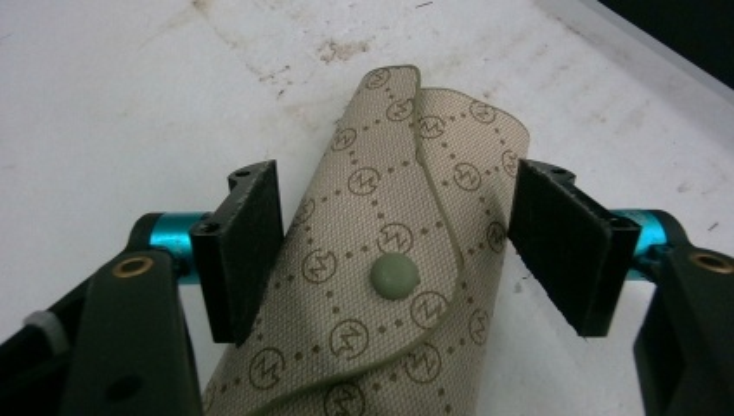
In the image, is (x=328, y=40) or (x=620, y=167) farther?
(x=328, y=40)

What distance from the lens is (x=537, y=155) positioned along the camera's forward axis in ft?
0.442

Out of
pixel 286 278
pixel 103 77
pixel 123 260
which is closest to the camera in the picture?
pixel 123 260

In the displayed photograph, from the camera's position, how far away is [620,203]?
4.94 inches

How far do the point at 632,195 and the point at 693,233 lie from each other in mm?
21

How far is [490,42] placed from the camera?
0.523 feet

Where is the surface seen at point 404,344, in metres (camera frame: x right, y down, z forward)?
(0.008, 0.030, 0.083)

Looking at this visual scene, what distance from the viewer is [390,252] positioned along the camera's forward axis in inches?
3.62

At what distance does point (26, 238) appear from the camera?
126 millimetres

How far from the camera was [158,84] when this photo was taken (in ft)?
0.506

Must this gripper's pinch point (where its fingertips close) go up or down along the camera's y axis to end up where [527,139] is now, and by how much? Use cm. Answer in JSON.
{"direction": "up", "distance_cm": 2.9}

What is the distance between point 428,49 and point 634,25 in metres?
0.090

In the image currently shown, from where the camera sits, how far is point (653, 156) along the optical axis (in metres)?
0.133

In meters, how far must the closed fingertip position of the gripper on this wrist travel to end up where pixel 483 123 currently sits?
0.042

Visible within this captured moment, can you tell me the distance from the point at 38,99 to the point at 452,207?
170 millimetres

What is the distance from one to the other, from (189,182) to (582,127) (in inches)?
5.71

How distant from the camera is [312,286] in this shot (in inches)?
3.55

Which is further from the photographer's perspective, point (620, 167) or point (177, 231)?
point (620, 167)

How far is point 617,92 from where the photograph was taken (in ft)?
0.479

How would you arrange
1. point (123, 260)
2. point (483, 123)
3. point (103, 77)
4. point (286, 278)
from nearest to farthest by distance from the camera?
point (123, 260), point (286, 278), point (483, 123), point (103, 77)

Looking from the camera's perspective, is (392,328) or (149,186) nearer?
(392,328)

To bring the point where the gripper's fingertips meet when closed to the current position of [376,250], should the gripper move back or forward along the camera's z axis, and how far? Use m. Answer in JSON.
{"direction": "back", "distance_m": 0.020}

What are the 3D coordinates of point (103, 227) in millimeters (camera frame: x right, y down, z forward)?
(-89, 7, 127)

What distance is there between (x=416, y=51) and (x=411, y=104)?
0.192 feet

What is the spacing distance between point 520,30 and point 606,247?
0.422 ft

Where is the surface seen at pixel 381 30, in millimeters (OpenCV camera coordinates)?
(7, -78, 164)

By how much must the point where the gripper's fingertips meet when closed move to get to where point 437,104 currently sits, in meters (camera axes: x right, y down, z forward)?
(0.013, -0.038, 0.003)
